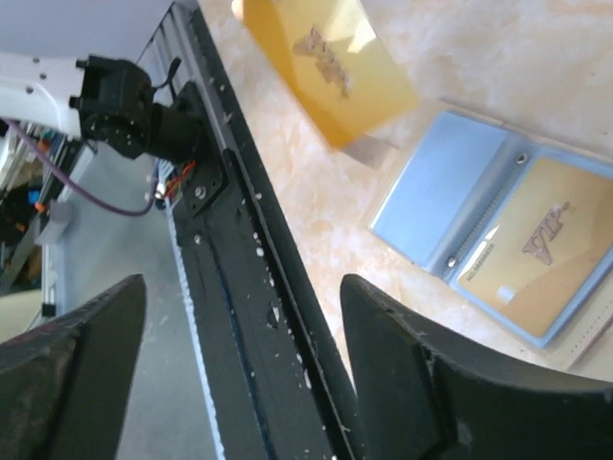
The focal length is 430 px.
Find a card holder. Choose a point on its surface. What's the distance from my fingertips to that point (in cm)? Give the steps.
Where the fingertips would meet: pixel (243, 283), depth ~ 14.9 cm
Card holder: pixel (513, 215), depth ~ 24.1 cm
Forward = object depth - fingertip depth = 24.1 - 14.9 = 9.2 cm
Right of the fingertips ~ 15.0 cm
Down from the fingertips ~ -2.5 cm
Distance = sqrt(forward**2 + right**2 + down**2) = sqrt(9.2**2 + 15.0**2 + (-2.5)**2) = 17.8 cm
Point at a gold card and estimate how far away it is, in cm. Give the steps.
Location: (569, 211)
Edges: (500, 313), (594, 174)
Size in the image = sqrt((594 - 500)**2 + (313 - 174)**2) = 168 px
Actual size ~ 8.5 cm
Distance from the camera = focal length * actual size / size in the image = 430 * 8.5 / 168 = 21.8 cm
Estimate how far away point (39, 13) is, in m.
0.655
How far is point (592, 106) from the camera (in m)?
0.231
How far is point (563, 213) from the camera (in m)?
0.223
